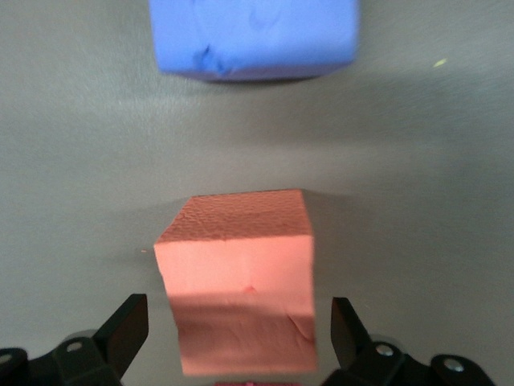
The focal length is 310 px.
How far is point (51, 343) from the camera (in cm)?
20.8
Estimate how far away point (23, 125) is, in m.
0.164
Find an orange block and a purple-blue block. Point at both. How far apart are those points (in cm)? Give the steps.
Orange block: pixel (242, 281), depth ≈ 12.0 cm
Purple-blue block: pixel (253, 36), depth ≈ 9.3 cm
Difference in the image plane ≈ 8.1 cm
Depth difference = 12.0 − 9.3 = 2.7 cm
Straight-line distance = √(difference in the image plane² + depth difference²) = √(8.1² + 2.7²) = 8.5 cm
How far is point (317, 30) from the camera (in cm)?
9.2
